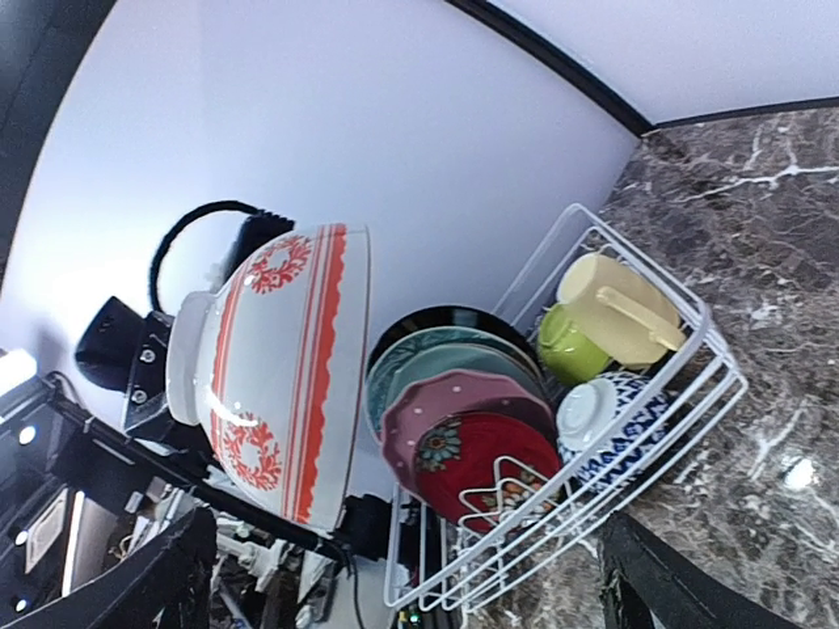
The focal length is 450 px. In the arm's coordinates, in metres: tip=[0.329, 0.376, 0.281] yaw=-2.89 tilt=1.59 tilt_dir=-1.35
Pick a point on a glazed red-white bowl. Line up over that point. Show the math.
Glazed red-white bowl: pixel (266, 353)
Going straight down, the gripper lands at: (796, 626)
Error right in the picture ≈ 0.003 m
Error up in the picture ≈ 0.040 m
Picture right, in the arm's axes = (cos(yaw), sin(yaw)) = (cos(-2.89), sin(-2.89)) = (-0.969, -0.249)
Picture up, in the arm's axes = (-sin(yaw), cos(yaw)) = (0.249, -0.969)
Move = error right * picture right + error up * picture up = 0.003 * (-0.969, -0.249) + 0.040 * (0.249, -0.969) = (0.007, -0.040) m
New position = tip + move = (0.329, 0.376) + (0.007, -0.040) = (0.336, 0.336) m
Distance to move = sqrt(0.007^2 + (-0.040)^2) = 0.041 m
Already lined up (within 0.02 m)? 0.041 >= 0.02, so no
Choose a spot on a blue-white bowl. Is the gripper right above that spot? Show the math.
Blue-white bowl: pixel (590, 412)
Going straight down, the gripper lands at: (796, 626)
Error right in the picture ≈ -0.028 m
Error up in the picture ≈ 0.221 m
Picture right, in the arm's axes = (cos(yaw), sin(yaw)) = (cos(-2.89), sin(-2.89)) = (-0.969, -0.249)
Picture up, in the arm's axes = (-sin(yaw), cos(yaw)) = (0.249, -0.969)
Move = error right * picture right + error up * picture up = -0.028 * (-0.969, -0.249) + 0.221 * (0.249, -0.969) = (0.082, -0.207) m
New position = tip + move = (0.329, 0.376) + (0.082, -0.207) = (0.411, 0.169) m
Distance to move = sqrt(0.082^2 + (-0.207)^2) = 0.223 m
Lined up (within 0.02 m)? 0.223 >= 0.02, so no
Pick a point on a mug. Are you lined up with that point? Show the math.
Mug: pixel (612, 304)
Going straight down, the gripper lands at: (796, 626)
Error right in the picture ≈ 0.050 m, ignoring height (the point only appears left of the landing spot because of the viewpoint)
Error up in the picture ≈ 0.261 m
Picture right, in the arm's axes = (cos(yaw), sin(yaw)) = (cos(-2.89), sin(-2.89)) = (-0.969, -0.249)
Picture up, in the arm's axes = (-sin(yaw), cos(yaw)) = (0.249, -0.969)
Move = error right * picture right + error up * picture up = 0.050 * (-0.969, -0.249) + 0.261 * (0.249, -0.969) = (0.017, -0.265) m
New position = tip + move = (0.329, 0.376) + (0.017, -0.265) = (0.346, 0.111) m
Distance to move = sqrt(0.017^2 + (-0.265)^2) = 0.266 m
Lined up (within 0.02 m)? 0.266 >= 0.02, so no
